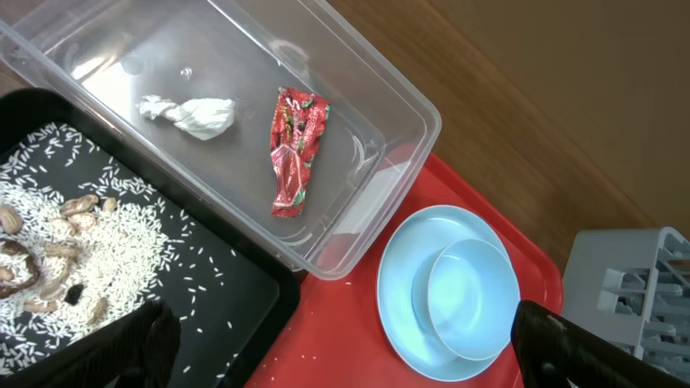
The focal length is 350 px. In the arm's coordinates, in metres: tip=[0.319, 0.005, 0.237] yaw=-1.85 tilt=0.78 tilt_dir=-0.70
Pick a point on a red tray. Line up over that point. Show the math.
Red tray: at (331, 351)
Where the gripper would land: (242, 291)
Offset right in the image ≈ 0.087 m
Offset up in the image ≈ -0.056 m
Image right, in the arm's axes = (cos(yaw), sin(yaw)) = (cos(-1.85), sin(-1.85)) = (-0.276, -0.961)
Image up, in the arm's axes = (-sin(yaw), cos(yaw)) = (0.961, -0.276)
Move = offset right · image right + offset up · image up = 0.087 · (-0.276, -0.961) + (-0.056) · (0.961, -0.276) = (-0.078, -0.068) m
Goal = tip + move = (0.319, 0.005) + (-0.078, -0.068) = (0.241, -0.063) m
Length of the move = √((-0.078)² + (-0.068)²) = 0.103 m
Lined up before the move (within 0.02 m)? 0.103 ≥ 0.02, so no
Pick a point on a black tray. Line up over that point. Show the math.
Black tray: at (254, 301)
Where the gripper would land: (242, 291)
Offset right in the image ≈ 0.012 m
Offset up in the image ≈ -0.008 m
Image right, in the arm's axes = (cos(yaw), sin(yaw)) = (cos(-1.85), sin(-1.85)) = (-0.276, -0.961)
Image up, in the arm's axes = (-sin(yaw), cos(yaw)) = (0.961, -0.276)
Move = offset right · image right + offset up · image up = 0.012 · (-0.276, -0.961) + (-0.008) · (0.961, -0.276) = (-0.011, -0.009) m
Goal = tip + move = (0.319, 0.005) + (-0.011, -0.009) = (0.308, -0.004) m
Length of the move = √((-0.011)² + (-0.009)²) = 0.014 m
Lined up before the move (within 0.02 m)? 0.014 < 0.02, so yes
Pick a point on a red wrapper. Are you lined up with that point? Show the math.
Red wrapper: at (300, 116)
Where the gripper would land: (242, 291)
Offset right in the image ≈ 0.044 m
Offset up in the image ≈ 0.174 m
Image right, in the arm's axes = (cos(yaw), sin(yaw)) = (cos(-1.85), sin(-1.85)) = (-0.276, -0.961)
Image up, in the arm's axes = (-sin(yaw), cos(yaw)) = (0.961, -0.276)
Move = offset right · image right + offset up · image up = 0.044 · (-0.276, -0.961) + 0.174 · (0.961, -0.276) = (0.155, -0.090) m
Goal = tip + move = (0.319, 0.005) + (0.155, -0.090) = (0.474, -0.085) m
Length of the move = √(0.155² + (-0.090)²) = 0.179 m
Lined up (within 0.02 m)? 0.179 ≥ 0.02, so no
